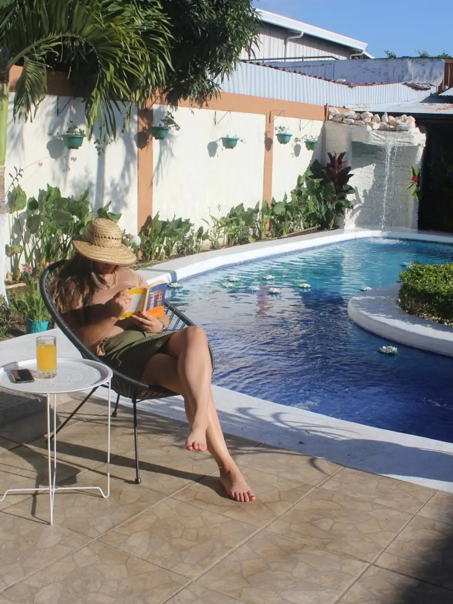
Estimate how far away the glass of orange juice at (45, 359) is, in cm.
393.9
